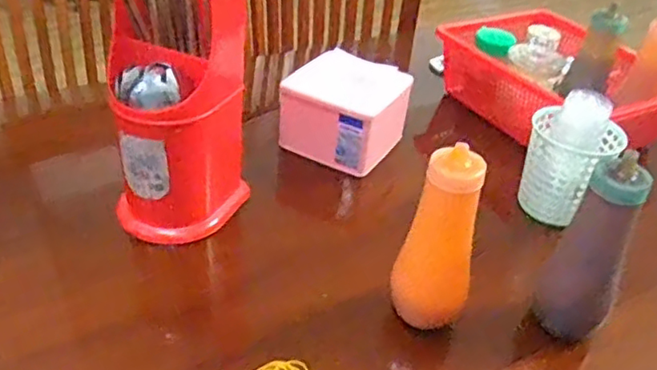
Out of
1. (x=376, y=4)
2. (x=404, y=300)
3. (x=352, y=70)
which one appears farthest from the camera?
(x=376, y=4)

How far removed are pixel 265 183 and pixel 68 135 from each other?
0.418 meters

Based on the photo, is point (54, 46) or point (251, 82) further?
point (54, 46)

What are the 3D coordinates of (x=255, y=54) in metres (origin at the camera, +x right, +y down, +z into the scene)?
(-0.091, -0.161, 0.760)

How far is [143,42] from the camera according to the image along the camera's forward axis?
56.4 centimetres

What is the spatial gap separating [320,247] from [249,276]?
10.2cm

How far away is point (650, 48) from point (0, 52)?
3.038ft

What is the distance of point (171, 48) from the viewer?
0.570m

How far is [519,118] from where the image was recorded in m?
0.775

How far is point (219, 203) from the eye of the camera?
666mm

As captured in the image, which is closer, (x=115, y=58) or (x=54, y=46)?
(x=115, y=58)

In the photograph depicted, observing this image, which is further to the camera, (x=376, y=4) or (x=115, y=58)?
(x=376, y=4)

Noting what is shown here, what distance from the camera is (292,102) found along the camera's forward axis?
0.739m

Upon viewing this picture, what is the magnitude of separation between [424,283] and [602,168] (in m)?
0.174

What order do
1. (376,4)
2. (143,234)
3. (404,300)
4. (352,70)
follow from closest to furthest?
(404,300)
(143,234)
(352,70)
(376,4)

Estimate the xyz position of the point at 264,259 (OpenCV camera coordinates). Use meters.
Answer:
(-0.085, 0.099, 0.822)

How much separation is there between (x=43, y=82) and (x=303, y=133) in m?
0.508

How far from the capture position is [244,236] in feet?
2.688

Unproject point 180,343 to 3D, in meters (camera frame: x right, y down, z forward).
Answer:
(-0.196, 0.209, 0.817)

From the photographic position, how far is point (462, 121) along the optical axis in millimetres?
928

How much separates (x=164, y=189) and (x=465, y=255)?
287mm

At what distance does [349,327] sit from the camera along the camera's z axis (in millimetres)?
832

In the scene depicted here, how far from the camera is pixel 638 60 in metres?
0.786
